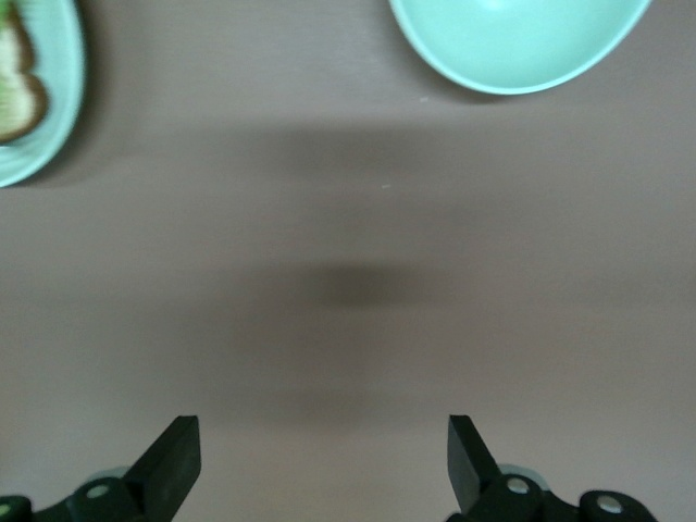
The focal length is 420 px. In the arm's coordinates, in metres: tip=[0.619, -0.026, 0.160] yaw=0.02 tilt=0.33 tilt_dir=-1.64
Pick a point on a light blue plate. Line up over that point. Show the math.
Light blue plate: at (494, 46)
Spot straight below the gripper: (343, 259)
Gap right in the image ≈ 0.092 m
Gap up in the image ≈ 0.139 m
Image right, in the arm's axes = (cos(yaw), sin(yaw)) = (cos(0.02), sin(0.02)) = (1.000, 0.020)
Image up, in the arm's axes = (-sin(yaw), cos(yaw)) = (-0.020, 1.000)
Move = gap right * image right + gap up * image up = 0.092 * (1.000, 0.020) + 0.139 * (-0.020, 1.000) = (0.089, 0.141) m
Target = tip + move = (0.619, -0.026) + (0.089, 0.141) = (0.708, 0.115) m
Distance to move = sqrt(0.089^2 + 0.141^2) = 0.167 m
Lined up before the move (within 0.02 m)? 0.167 >= 0.02, so no
